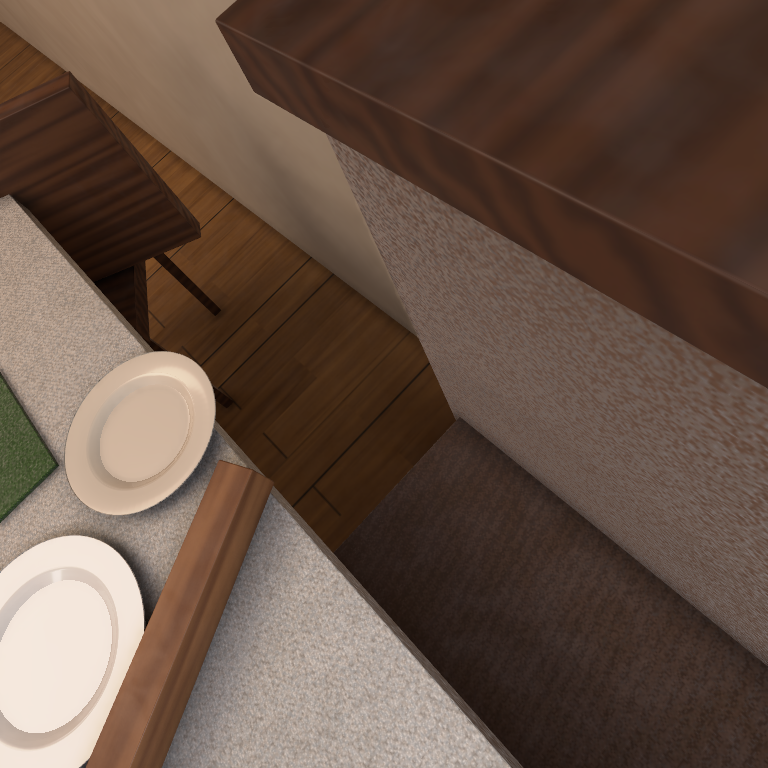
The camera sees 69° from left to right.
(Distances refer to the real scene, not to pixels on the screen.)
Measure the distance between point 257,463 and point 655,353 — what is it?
144.3 centimetres

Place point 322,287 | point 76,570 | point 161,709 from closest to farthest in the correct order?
point 161,709
point 76,570
point 322,287

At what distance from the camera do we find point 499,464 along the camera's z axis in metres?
0.852

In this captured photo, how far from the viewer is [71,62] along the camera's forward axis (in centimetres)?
250.1

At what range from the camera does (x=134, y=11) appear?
49.51 inches

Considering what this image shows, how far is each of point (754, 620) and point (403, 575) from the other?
435 millimetres

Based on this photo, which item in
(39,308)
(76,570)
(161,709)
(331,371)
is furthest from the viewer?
(331,371)

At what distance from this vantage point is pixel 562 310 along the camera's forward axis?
0.352 m

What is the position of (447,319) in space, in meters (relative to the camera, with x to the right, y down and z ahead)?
(0.062, -0.063, 0.545)

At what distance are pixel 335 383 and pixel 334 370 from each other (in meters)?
0.044

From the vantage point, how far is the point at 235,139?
4.791 feet

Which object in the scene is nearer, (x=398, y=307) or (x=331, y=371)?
(x=398, y=307)

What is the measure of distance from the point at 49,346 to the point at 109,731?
604mm

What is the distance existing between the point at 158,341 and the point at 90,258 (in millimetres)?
632

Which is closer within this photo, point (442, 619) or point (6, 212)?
point (442, 619)

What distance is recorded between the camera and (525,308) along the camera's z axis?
1.281 ft

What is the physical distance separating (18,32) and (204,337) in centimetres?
255.2

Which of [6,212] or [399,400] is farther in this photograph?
[399,400]

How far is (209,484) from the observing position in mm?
663

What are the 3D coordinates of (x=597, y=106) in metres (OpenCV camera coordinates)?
(0.085, -0.110, 0.222)

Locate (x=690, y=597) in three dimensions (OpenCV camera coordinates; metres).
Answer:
(0.377, 0.263, 0.688)

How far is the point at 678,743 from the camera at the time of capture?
26.03 inches

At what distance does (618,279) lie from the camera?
225 millimetres
